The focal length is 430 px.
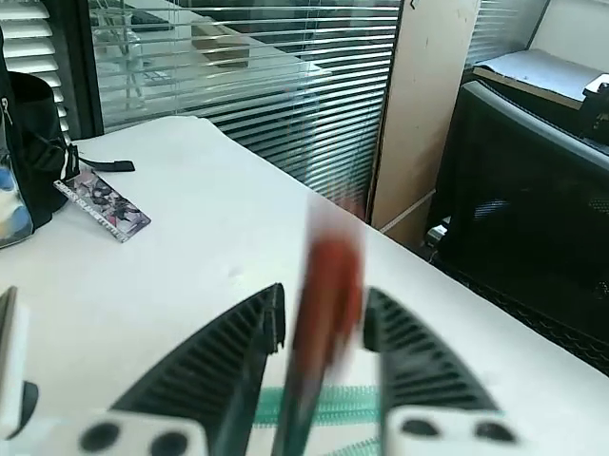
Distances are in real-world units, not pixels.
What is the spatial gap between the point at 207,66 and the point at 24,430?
662 mm

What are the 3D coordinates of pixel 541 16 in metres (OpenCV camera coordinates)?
(0.907, -0.843, 1.707)

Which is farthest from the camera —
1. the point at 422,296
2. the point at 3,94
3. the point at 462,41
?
the point at 462,41

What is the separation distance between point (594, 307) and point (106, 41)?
2.573 feet

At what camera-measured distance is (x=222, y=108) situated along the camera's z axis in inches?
33.97

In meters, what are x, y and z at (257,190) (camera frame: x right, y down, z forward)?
(-0.081, -0.054, 0.614)

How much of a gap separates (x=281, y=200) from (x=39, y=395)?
360 millimetres

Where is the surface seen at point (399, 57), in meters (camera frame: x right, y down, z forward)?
(0.201, -0.403, 1.014)

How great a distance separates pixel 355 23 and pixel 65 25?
638 mm

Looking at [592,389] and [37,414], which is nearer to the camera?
[37,414]

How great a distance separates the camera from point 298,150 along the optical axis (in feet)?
3.548

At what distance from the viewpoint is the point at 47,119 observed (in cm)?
45.1

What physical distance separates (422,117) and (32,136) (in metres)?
1.029

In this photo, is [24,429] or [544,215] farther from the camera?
[544,215]

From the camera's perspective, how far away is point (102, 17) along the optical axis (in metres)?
0.630

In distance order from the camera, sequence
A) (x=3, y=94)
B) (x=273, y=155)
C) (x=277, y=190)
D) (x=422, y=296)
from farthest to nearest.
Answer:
1. (x=273, y=155)
2. (x=277, y=190)
3. (x=422, y=296)
4. (x=3, y=94)

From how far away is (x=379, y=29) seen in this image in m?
1.070

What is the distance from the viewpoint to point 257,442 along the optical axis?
33.0 cm

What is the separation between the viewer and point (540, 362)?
1.454 feet

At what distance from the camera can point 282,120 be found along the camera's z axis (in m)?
0.993

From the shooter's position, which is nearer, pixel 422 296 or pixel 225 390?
pixel 225 390

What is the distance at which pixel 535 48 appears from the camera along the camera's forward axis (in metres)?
1.769

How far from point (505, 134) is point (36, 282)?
0.527m
